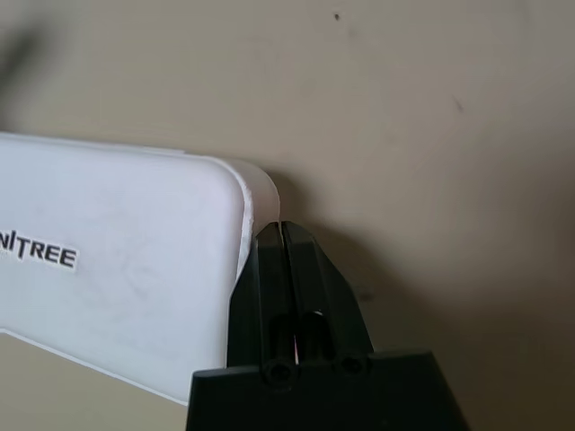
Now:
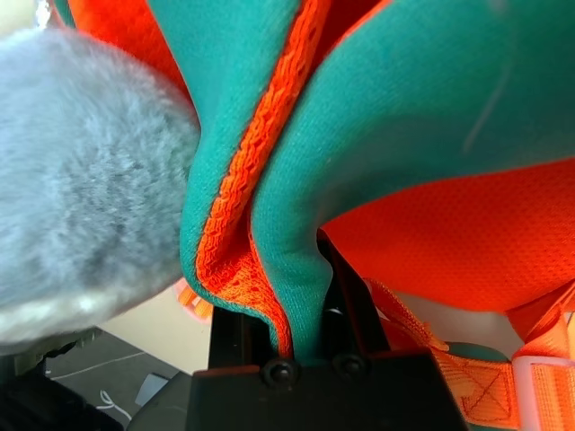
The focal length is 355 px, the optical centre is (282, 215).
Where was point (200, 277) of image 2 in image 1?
moved
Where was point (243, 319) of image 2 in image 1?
moved
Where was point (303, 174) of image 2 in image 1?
out of view
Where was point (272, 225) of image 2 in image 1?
out of view
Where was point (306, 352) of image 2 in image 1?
moved
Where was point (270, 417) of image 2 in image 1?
on the gripper
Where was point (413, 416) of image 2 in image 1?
on the gripper
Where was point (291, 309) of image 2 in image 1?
out of view
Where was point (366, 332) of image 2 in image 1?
on the gripper
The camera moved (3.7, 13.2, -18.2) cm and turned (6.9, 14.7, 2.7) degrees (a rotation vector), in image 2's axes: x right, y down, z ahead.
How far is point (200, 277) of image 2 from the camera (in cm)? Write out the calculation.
Same point in image 1: it moved, so can't triangulate
Estimated depth ≈ 8.0 cm
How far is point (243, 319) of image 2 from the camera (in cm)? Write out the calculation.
Same point in image 1: it moved, so can't triangulate
Estimated depth ≈ 8.3 cm
